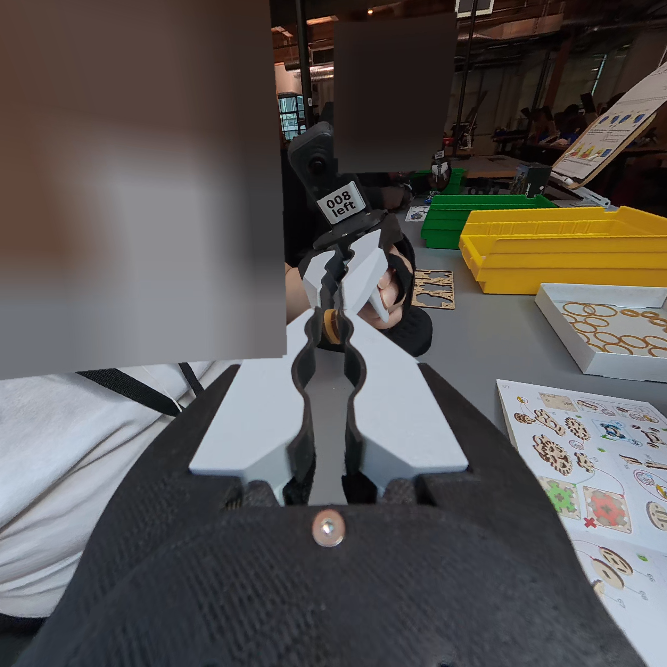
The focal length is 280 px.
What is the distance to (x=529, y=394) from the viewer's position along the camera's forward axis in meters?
0.31

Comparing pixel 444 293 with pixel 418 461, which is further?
pixel 444 293

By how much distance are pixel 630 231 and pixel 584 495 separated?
0.57 meters

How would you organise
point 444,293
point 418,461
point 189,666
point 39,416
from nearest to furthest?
point 189,666 → point 418,461 → point 39,416 → point 444,293

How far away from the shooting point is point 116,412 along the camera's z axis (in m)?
0.22

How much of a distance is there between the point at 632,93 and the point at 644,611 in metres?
1.47

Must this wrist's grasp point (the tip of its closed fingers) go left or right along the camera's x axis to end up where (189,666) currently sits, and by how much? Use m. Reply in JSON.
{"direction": "left", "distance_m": 0.017}

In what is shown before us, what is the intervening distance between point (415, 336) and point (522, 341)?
0.15 m

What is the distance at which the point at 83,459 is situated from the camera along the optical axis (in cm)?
20.7

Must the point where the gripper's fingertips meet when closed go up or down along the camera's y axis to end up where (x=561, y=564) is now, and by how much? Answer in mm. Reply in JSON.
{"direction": "down", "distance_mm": 54}

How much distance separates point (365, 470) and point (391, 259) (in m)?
0.17

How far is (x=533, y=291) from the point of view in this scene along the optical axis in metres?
0.48

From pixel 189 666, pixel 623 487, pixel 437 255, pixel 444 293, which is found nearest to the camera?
pixel 189 666

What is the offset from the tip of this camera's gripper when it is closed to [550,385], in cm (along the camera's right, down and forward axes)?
(24.9, 7.2, 16.5)

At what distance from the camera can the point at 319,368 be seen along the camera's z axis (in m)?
0.37

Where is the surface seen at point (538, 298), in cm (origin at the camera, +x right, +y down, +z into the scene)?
(33.6, -5.7, 46.0)

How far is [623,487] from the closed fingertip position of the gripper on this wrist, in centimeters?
26.1

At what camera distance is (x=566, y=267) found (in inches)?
17.66

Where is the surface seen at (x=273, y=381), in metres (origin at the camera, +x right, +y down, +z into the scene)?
(-0.019, 0.015, 0.088)

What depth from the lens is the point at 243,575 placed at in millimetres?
45

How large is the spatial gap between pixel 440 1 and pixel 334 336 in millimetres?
6461

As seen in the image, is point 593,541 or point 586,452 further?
point 586,452

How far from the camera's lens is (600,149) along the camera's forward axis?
921 mm

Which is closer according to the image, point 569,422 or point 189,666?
point 189,666

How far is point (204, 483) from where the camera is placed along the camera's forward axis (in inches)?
2.41

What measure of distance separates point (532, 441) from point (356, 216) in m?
0.26

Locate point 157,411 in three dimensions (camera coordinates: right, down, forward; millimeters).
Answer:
(-158, 70, 251)
